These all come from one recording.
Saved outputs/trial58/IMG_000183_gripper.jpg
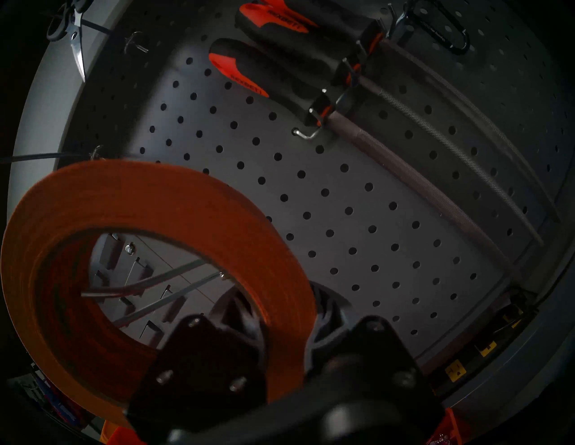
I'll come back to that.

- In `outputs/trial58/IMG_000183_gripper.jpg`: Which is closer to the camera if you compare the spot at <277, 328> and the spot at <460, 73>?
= spot at <277, 328>
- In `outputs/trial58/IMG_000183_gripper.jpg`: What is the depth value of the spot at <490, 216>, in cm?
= 15.7
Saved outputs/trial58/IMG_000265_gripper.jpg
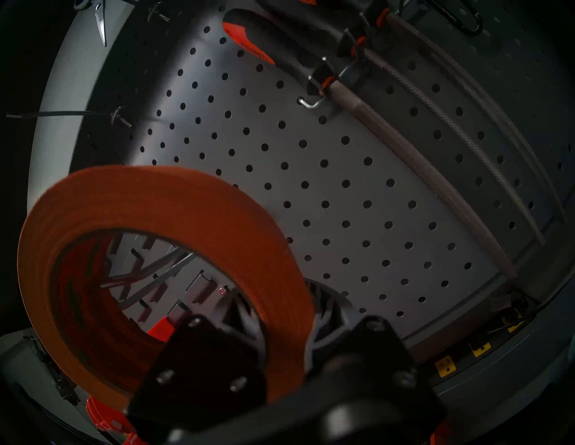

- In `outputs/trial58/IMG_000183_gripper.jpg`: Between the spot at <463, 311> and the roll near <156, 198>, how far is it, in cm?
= 25.6
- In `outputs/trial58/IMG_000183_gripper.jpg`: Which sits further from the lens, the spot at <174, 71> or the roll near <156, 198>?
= spot at <174, 71>
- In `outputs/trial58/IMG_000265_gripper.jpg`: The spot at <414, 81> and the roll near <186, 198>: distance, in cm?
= 18.2
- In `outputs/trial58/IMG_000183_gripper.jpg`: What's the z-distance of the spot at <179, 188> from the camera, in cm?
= 6.2
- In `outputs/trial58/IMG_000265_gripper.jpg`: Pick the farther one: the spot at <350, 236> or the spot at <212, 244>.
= spot at <350, 236>
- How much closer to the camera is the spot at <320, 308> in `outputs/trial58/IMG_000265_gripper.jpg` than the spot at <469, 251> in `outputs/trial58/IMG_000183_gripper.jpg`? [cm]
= 8.3
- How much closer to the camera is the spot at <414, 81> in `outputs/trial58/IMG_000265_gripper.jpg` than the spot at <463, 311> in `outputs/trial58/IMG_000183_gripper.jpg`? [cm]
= 3.3
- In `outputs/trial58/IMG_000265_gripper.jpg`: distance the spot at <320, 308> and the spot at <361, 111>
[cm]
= 13.0
